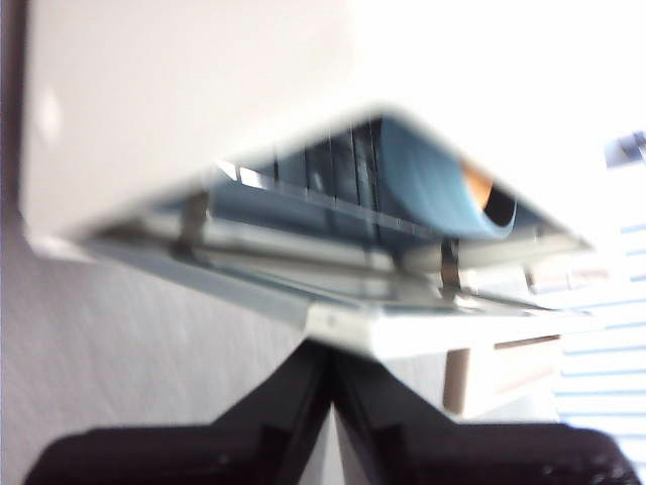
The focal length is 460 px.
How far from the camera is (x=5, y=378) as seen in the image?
0.661ft

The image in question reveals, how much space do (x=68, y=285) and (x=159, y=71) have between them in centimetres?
14.8

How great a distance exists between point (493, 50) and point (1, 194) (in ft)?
0.71

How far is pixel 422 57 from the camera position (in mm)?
93

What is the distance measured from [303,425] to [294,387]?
11mm

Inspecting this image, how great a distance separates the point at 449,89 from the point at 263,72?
0.138 feet

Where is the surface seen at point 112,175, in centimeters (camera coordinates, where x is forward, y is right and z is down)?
(14.3, -6.8, -2.1)

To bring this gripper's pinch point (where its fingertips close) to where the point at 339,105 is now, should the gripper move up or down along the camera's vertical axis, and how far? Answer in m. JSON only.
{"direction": "up", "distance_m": 0.057}

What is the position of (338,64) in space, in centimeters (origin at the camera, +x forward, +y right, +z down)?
(8.8, 0.2, -3.4)

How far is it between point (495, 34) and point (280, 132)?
0.07 metres

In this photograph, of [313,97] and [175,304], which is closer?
[313,97]

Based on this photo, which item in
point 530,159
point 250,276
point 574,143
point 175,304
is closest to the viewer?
point 250,276

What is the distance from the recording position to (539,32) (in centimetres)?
15.6

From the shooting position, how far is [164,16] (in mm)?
127

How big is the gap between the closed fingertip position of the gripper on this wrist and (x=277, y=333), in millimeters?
219

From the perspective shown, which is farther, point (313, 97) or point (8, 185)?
point (8, 185)

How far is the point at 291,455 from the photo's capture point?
0.07 metres

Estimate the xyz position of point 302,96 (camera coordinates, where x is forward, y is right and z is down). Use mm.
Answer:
(94, -6, -30)

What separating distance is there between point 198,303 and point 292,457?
226 millimetres

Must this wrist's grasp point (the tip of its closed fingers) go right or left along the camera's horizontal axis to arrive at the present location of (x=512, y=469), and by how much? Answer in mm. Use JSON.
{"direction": "right", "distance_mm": 19}

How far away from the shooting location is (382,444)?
6.5cm

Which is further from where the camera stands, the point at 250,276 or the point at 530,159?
the point at 530,159

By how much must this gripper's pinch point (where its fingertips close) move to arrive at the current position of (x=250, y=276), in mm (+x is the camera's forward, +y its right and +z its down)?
(13, -25, -20)

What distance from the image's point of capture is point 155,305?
0.26m

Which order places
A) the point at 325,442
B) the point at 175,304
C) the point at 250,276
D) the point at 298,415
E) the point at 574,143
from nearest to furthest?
1. the point at 298,415
2. the point at 325,442
3. the point at 250,276
4. the point at 574,143
5. the point at 175,304

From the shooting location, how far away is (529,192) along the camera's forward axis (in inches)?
6.23

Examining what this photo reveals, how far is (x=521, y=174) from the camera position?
150mm
